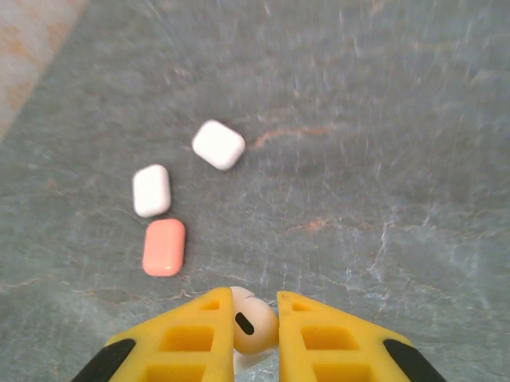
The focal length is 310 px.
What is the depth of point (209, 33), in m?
0.430
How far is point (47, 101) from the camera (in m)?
0.506
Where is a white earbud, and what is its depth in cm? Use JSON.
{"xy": [256, 321], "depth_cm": 8.6}
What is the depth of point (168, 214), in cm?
35.6
